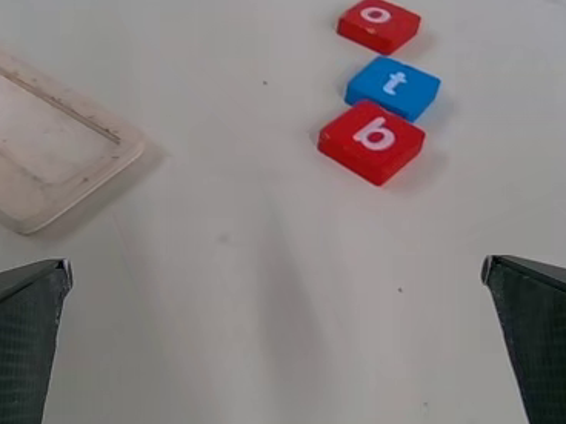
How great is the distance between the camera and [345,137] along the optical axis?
23.7 centimetres

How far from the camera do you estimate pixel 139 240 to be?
0.21 metres

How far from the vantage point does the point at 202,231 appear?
21.4 cm

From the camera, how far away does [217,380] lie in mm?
177

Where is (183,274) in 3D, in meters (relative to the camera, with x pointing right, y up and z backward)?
(-0.033, -0.021, -0.202)

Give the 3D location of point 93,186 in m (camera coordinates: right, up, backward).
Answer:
(-0.070, 0.009, -0.220)

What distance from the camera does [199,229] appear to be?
21.5 centimetres

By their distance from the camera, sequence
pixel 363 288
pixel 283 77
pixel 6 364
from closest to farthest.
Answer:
pixel 6 364, pixel 363 288, pixel 283 77

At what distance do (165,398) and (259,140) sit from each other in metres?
0.12

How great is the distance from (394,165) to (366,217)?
0.97 inches

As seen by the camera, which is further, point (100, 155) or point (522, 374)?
point (100, 155)

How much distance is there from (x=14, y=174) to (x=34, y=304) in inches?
5.87

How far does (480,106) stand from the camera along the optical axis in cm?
27.1

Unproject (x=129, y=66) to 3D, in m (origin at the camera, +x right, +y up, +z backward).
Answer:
(-0.070, 0.066, -0.276)

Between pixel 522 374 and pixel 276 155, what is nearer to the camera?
pixel 522 374

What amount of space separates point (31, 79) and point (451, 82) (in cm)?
18.6

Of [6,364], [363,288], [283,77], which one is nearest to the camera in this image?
[6,364]

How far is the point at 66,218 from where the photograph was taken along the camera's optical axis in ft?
0.69

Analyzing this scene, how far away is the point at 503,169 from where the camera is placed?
0.803 feet

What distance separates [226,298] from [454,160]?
0.11m

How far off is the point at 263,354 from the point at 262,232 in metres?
0.05

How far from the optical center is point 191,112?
0.841ft

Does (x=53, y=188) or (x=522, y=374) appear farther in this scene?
(x=53, y=188)
